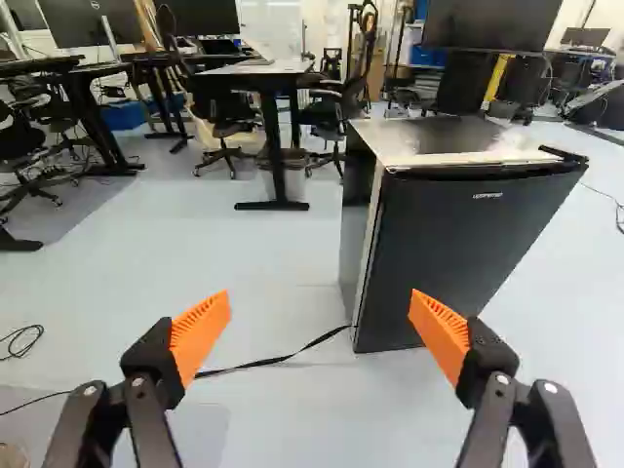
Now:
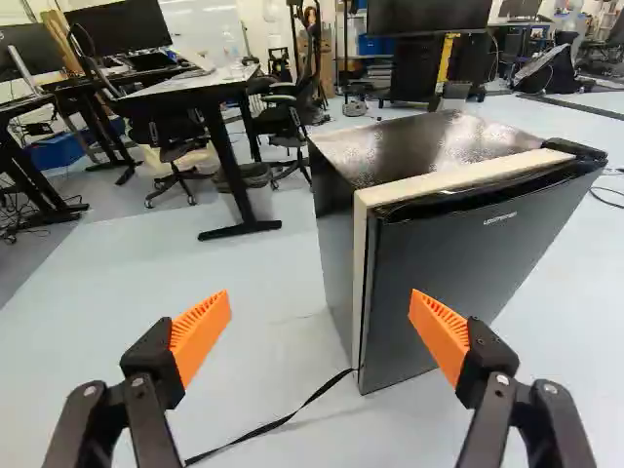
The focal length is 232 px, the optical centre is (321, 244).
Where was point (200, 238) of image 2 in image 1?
[236, 207]
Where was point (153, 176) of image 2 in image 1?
[202, 150]
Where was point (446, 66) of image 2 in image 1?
[495, 85]
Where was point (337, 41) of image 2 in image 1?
[391, 48]
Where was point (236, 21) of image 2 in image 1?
[298, 19]
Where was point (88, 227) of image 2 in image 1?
[142, 184]
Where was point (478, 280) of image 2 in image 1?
[468, 255]
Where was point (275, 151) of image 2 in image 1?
[314, 142]
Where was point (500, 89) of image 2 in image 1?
[550, 115]
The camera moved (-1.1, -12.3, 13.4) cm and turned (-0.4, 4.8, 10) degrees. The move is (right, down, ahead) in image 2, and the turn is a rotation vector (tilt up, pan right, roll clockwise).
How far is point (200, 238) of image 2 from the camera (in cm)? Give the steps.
In image 1: (236, 207)
Lens distortion: small
Without the rotation = (236, 207) rotated by (0.4, -4.8, -10) degrees = (208, 222)
Disparity in y = 222 - 238 = -16 px
Pixels from centre = 222 - 244 = -22 px
Depth = (focal length * move down - pixels from centre * move ahead) / disparity = (232 * (-12.3) - (-22) * 13.4) / (-16) = (-2853.6 - (-294.8)) / (-16) = -2558.8 / (-16) = 159.9 cm
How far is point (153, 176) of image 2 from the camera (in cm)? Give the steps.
In image 1: (202, 150)
Lens distortion: small
Without the rotation = (202, 150) rotated by (0.4, -4.8, -10) degrees = (160, 168)
Disparity in y = 168 - 176 = -8 px, too small to triangulate
Depth by eye ≈ 247.7 cm
